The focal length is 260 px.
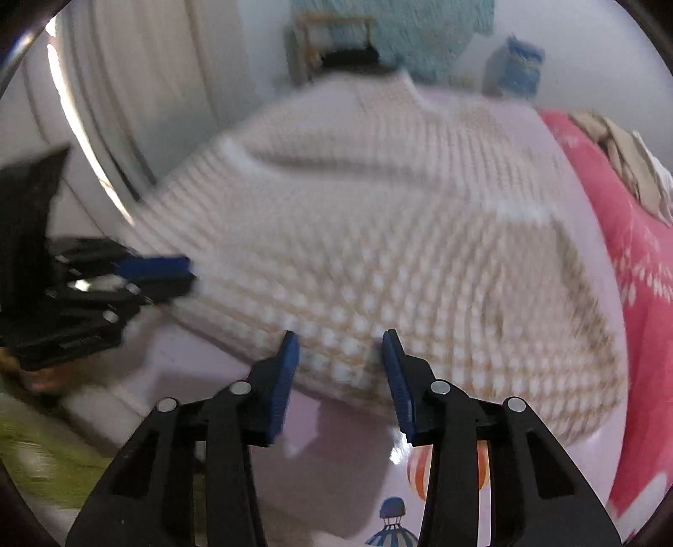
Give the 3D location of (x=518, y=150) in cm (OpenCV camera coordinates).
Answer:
(22.7, -16.4, 24.8)

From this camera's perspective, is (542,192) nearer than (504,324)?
No

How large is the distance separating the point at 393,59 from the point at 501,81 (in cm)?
69.4

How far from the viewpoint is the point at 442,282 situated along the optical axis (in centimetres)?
14.1

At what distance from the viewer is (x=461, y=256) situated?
0.489 feet

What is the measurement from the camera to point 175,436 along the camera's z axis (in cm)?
5.4

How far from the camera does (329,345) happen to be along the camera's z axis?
0.386 ft

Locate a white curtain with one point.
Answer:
[139, 105]

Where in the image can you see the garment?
(379, 253)

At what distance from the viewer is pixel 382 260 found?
14.3 cm

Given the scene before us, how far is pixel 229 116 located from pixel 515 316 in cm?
180.3

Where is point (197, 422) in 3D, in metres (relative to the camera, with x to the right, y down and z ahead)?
(-0.047, 0.047, 0.064)

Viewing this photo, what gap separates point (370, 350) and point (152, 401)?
0.162 m

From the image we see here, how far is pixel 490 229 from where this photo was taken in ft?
0.519

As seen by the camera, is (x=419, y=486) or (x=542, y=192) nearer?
(x=419, y=486)

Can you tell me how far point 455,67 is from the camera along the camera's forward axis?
1.131m

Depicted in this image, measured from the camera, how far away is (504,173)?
20.7 centimetres

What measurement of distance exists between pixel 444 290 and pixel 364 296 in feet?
0.154

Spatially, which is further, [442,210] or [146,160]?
[146,160]
